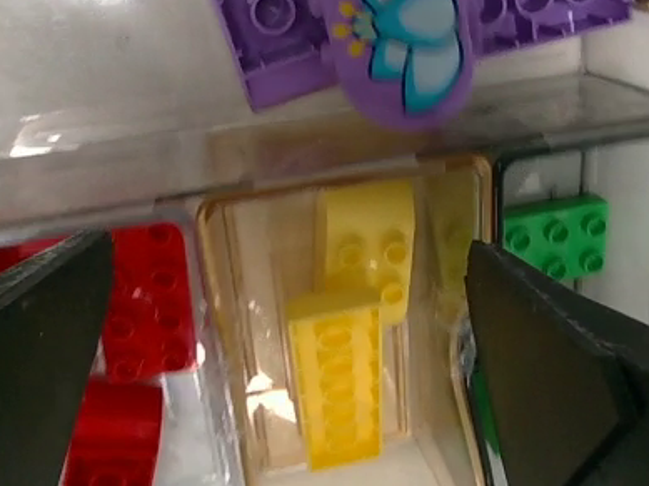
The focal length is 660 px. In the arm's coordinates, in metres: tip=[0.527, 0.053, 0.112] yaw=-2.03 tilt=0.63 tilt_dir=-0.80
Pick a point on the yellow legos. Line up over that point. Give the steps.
Yellow legos: pixel (352, 339)
Going straight down, the gripper lands at: (267, 215)
Gap right in the picture ≈ 0.034 m
Gap up in the picture ≈ -0.059 m
Picture right, in the arm's axes = (cos(yaw), sin(yaw)) = (cos(-2.03), sin(-2.03)) = (-0.443, -0.896)
Picture up, in the arm's axes = (-sin(yaw), cos(yaw)) = (0.896, -0.443)
Move = gap right × picture right + gap up × picture up = 0.034 × (-0.443, -0.896) + (-0.059) × (0.896, -0.443) = (-0.068, -0.004) m
Target = tip + move = (0.527, 0.053) + (-0.068, -0.004) = (0.459, 0.049) m
Distance to move = √((-0.068)² + (-0.004)²) = 0.068 m
Lined up to begin with (within 0.02 m)? 0.068 ≥ 0.02, so no
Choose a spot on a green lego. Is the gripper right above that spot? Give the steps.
Green lego: pixel (554, 236)
Going straight down, the gripper lands at: (267, 215)
Gap right in the picture ≈ 0.119 m
Gap up in the picture ≈ -0.035 m
Picture right, in the arm's axes = (cos(yaw), sin(yaw)) = (cos(-2.03), sin(-2.03)) = (-0.443, -0.896)
Picture up, in the arm's axes = (-sin(yaw), cos(yaw)) = (0.896, -0.443)
Move = gap right × picture right + gap up × picture up = 0.119 × (-0.443, -0.896) + (-0.035) × (0.896, -0.443) = (-0.084, -0.091) m
Target = tip + move = (0.527, 0.053) + (-0.084, -0.091) = (0.443, -0.038) m
Distance to move = √((-0.084)² + (-0.091)²) = 0.124 m
Lined up (within 0.02 m)? 0.124 ≥ 0.02, so no
